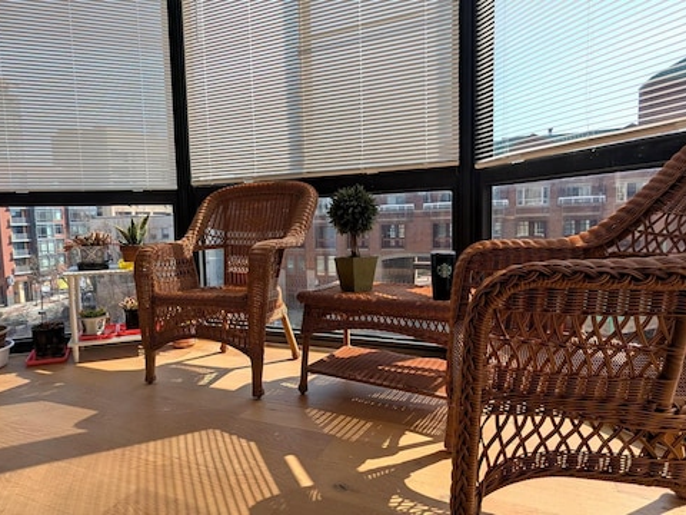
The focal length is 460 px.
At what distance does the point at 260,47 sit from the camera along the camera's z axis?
270 centimetres

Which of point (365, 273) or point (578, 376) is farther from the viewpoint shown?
point (365, 273)

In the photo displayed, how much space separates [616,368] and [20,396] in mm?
2286

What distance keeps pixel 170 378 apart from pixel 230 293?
591mm

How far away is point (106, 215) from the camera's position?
112 inches

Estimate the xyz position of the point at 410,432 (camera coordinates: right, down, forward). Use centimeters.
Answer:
(24, 63, 168)

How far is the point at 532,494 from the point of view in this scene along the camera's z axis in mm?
1316

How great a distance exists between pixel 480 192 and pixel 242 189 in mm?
1291

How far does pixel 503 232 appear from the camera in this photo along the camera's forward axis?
7.43 feet

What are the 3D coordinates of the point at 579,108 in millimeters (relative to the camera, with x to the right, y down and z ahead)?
(914, -583, 1874)

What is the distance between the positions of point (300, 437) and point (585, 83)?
5.60 feet

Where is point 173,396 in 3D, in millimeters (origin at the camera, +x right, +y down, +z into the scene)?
(-761, 625, 1983)

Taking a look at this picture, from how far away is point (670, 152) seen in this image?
1.58 m

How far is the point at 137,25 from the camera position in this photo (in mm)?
2772

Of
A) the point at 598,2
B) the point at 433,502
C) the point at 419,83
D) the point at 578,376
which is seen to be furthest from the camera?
the point at 419,83

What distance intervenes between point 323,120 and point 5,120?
191cm

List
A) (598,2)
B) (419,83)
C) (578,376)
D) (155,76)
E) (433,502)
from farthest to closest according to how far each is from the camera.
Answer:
(155,76)
(419,83)
(598,2)
(433,502)
(578,376)

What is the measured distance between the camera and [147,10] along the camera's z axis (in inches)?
110

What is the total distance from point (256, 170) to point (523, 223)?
1.53 meters

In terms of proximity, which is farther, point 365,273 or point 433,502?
point 365,273

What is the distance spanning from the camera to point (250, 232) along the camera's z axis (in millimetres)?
2586

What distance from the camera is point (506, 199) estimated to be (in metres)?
2.25
